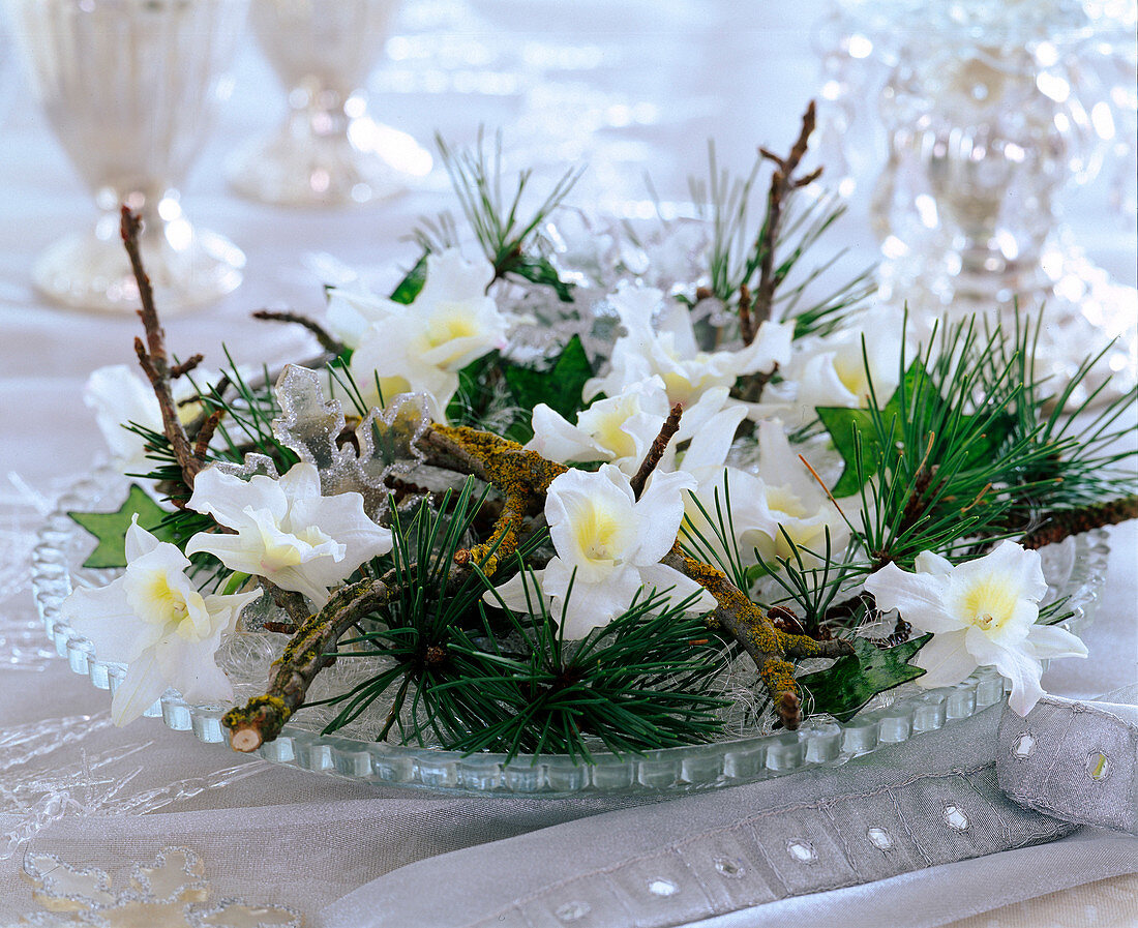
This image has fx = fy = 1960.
Measured from the camera, the white orchid petal at (912, 598) is 55.3cm away.
Straight-line distance, the white orchid flower at (979, 619) to the brown twig at (156, 354): 27.5cm.
Along the camera's viewing axis, the glass plate is 53.8cm out.
Between the white orchid flower at (979, 619) and point (443, 353), the lens is nearest to the white orchid flower at (979, 619).
Seen from the camera, point (814, 409) lies further off than point (127, 641) by about 12.0cm.
Judging by eye, the brown twig at (156, 354) is 63.7cm from the camera.
In camera coordinates, point (438, 313) has a depth of 65.6cm.
